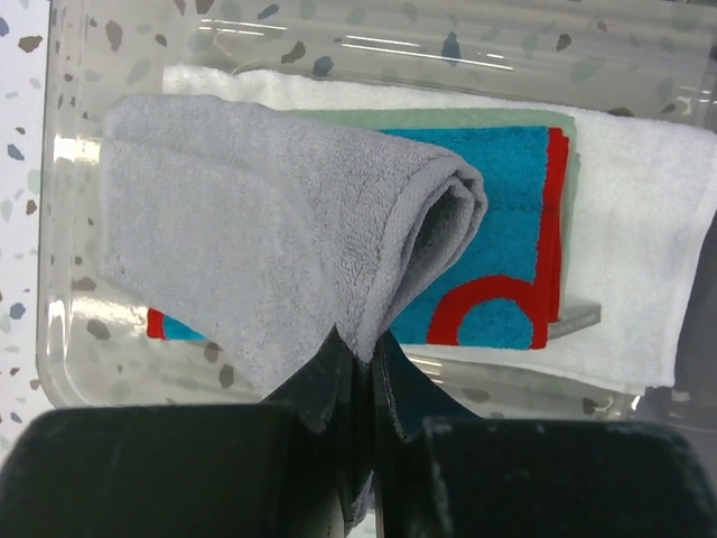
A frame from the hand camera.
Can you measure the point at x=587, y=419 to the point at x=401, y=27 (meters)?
Roughly 0.321 meters.

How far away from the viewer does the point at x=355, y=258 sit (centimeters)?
Roughly 13.2 centimeters.

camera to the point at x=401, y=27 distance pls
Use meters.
Roughly 0.298 meters.

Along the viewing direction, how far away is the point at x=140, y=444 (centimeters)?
Roughly 3.2 centimeters.

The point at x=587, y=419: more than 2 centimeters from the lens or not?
Yes.

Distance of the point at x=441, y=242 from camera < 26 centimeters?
Yes.

